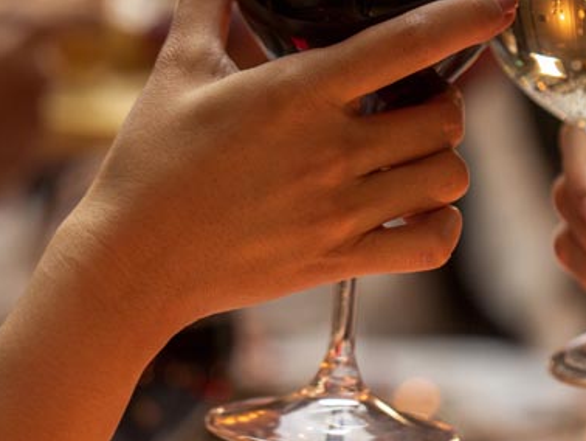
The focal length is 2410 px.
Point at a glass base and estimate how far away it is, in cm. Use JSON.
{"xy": [332, 429], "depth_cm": 72.4}
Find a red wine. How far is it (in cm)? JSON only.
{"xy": [351, 13], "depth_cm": 69.9}
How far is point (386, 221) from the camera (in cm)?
68.5
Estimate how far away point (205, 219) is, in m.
0.662
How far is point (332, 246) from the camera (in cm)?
67.7
